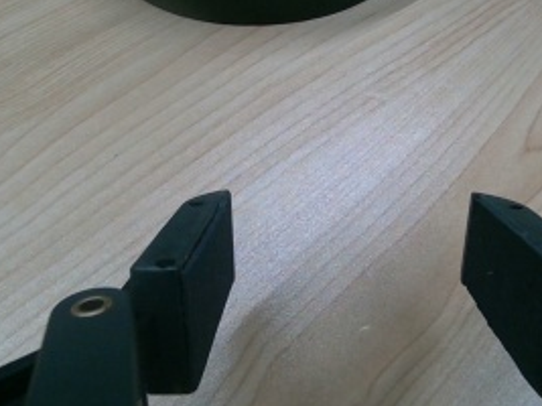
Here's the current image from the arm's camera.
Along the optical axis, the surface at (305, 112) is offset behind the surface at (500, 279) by 7.4cm.
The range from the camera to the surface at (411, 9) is 18.4cm.
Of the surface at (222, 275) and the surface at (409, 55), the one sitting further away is the surface at (409, 55).
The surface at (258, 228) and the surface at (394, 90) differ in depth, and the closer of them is the surface at (258, 228).
